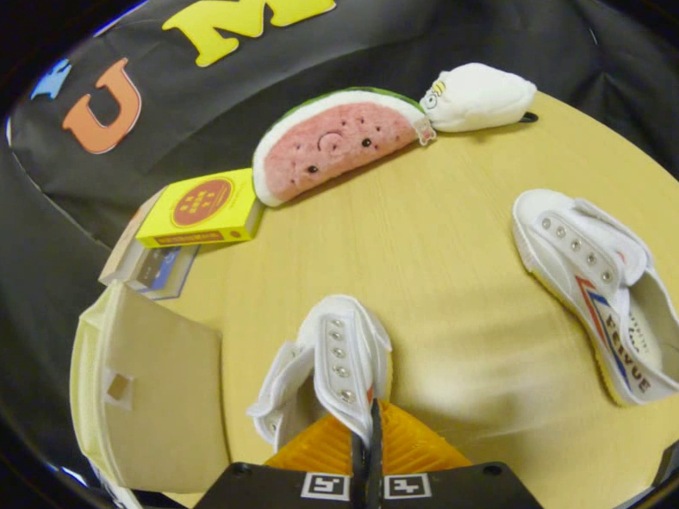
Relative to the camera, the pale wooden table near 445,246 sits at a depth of 11.1 inches.
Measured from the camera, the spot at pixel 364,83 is 20.3 inches away.
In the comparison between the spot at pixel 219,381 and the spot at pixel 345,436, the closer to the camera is the spot at pixel 345,436.
